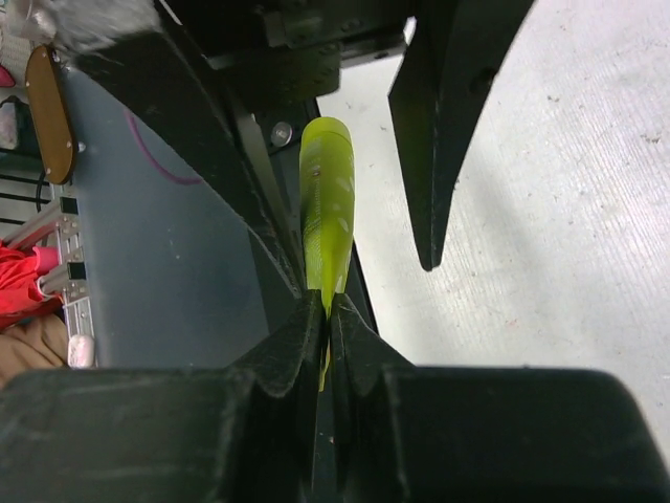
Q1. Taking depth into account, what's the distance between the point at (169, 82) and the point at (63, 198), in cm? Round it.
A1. 80 cm

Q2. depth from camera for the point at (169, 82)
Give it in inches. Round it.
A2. 4 in

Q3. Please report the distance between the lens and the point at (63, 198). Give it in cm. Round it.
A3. 75 cm

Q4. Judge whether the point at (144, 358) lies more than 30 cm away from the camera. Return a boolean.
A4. True

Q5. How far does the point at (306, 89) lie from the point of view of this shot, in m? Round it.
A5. 0.16 m

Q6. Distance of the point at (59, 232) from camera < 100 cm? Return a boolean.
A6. True

